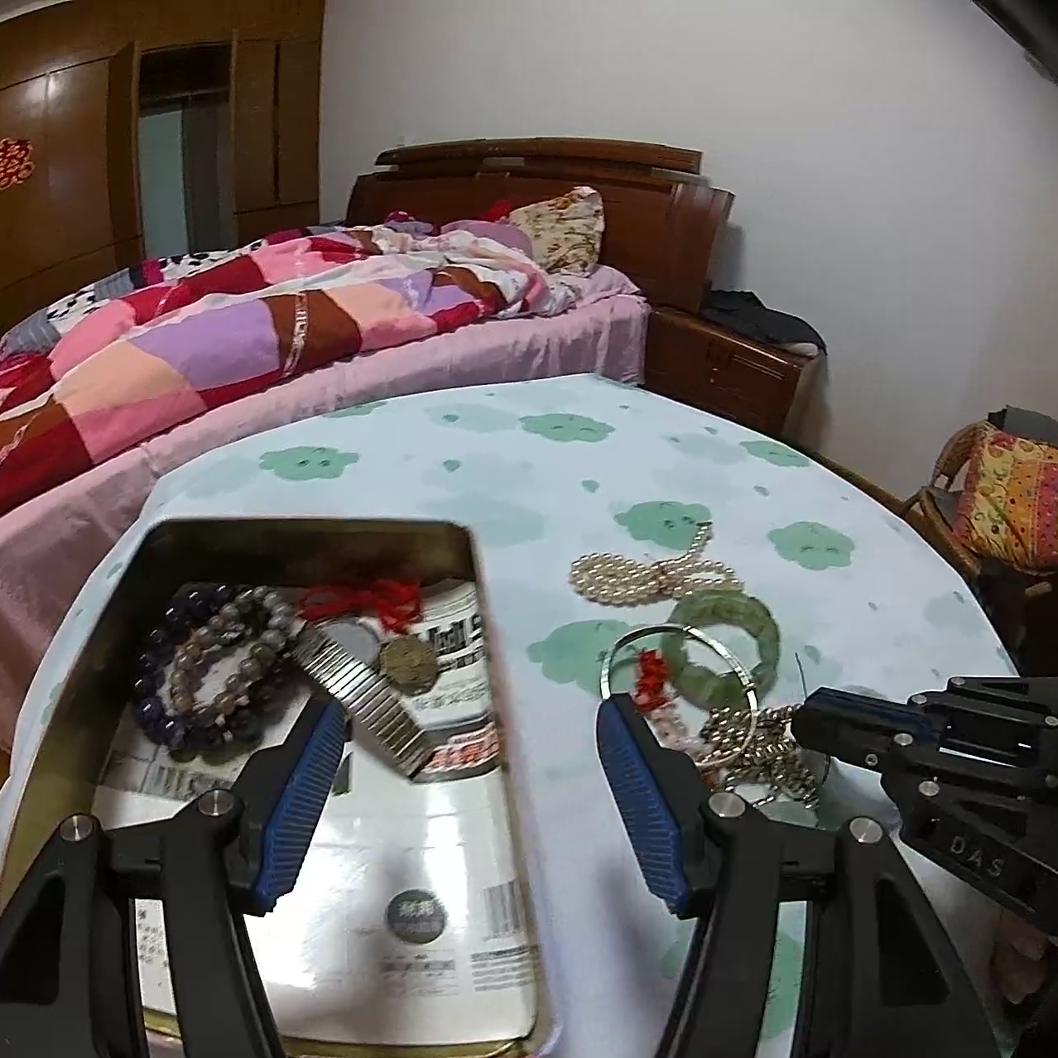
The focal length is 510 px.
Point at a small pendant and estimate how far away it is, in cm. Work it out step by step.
Position in the image: (410, 666)
Endpoints: (387, 641), (432, 686)
Span in the image = √((432 − 387)² + (686 − 641)²) = 64 px
Physical span ≈ 2.6 cm
Depth = focal length × physical span / span in the image = 510 × 2.6 / 64 = 20.7 cm
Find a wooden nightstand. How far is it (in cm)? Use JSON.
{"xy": [718, 372], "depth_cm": 134.4}
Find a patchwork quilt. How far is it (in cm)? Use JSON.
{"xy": [156, 345], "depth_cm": 67.1}
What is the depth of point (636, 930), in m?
0.128
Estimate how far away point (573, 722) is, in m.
0.194
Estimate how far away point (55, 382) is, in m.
0.688
